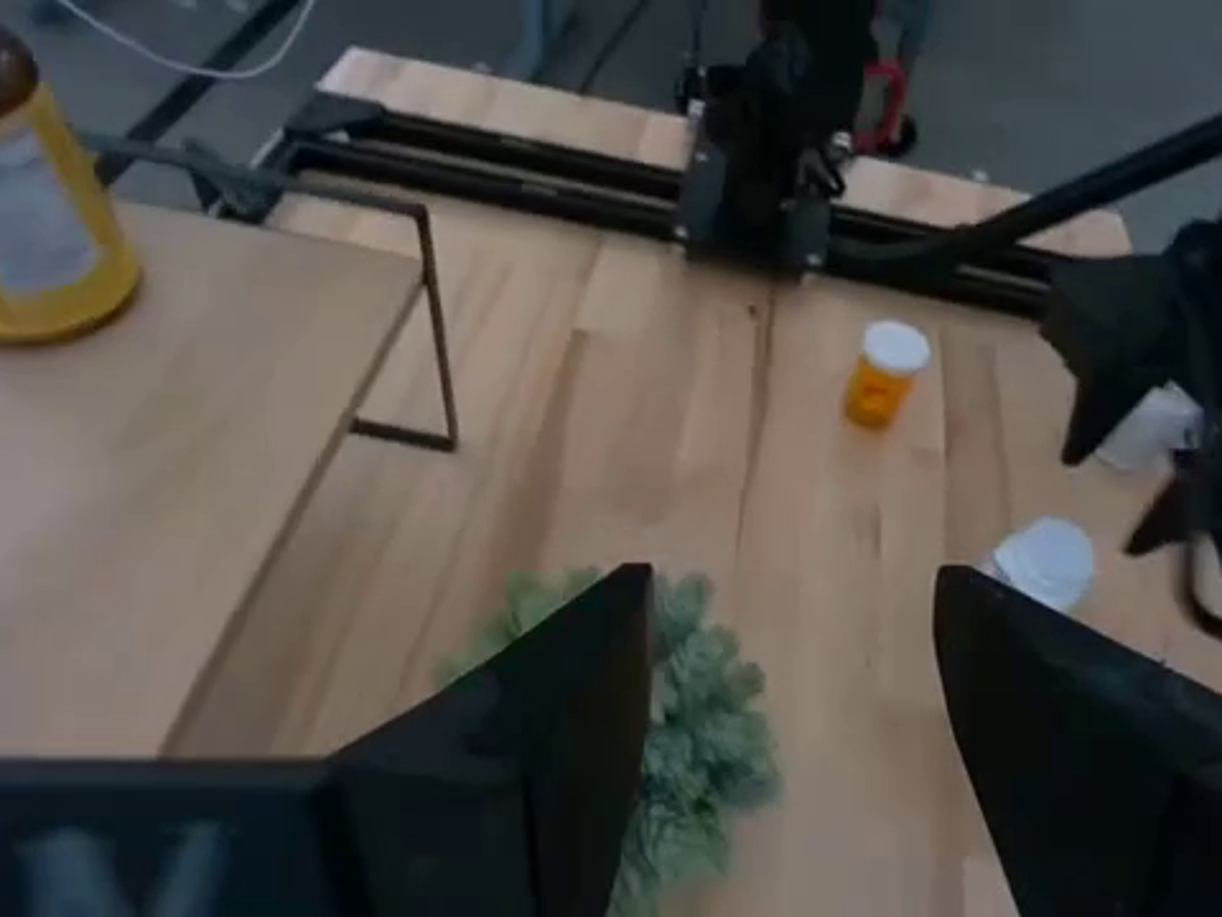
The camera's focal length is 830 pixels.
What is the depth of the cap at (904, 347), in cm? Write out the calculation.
True size: about 4.4 cm
Edge pixels: (864, 347), (927, 347)
Size in pixels = 927 - 864 = 63 px
Depth = focal length * true size / size in pixels = 830 * 4.4 / 63 = 58.0 cm
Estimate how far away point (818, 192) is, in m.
0.662
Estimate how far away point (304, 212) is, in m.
0.627
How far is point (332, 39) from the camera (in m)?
2.289
